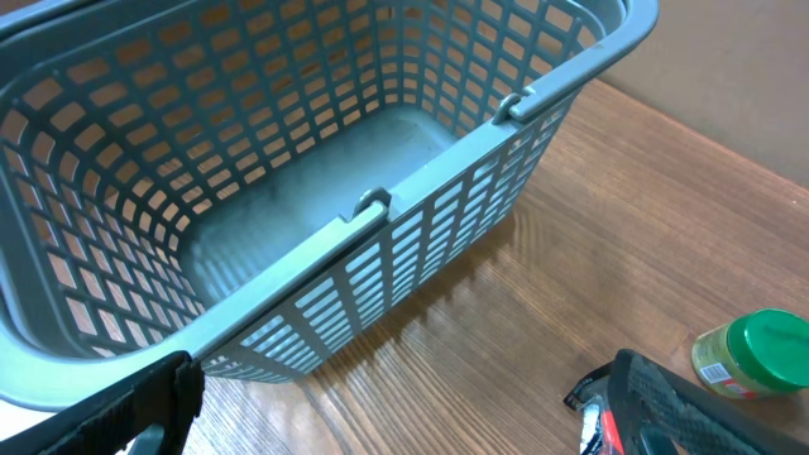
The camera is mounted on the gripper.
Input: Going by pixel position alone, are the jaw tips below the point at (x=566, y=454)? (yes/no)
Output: no
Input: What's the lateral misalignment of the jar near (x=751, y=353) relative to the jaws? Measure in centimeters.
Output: right by 29.4 cm
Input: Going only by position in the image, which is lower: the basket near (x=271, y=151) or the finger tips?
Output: the finger tips
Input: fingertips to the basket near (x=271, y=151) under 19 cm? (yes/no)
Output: no
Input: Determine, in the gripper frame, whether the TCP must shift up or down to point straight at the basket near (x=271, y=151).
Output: down
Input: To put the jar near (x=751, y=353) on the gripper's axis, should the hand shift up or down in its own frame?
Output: down
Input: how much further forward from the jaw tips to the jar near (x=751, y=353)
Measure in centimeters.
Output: 19.2 cm
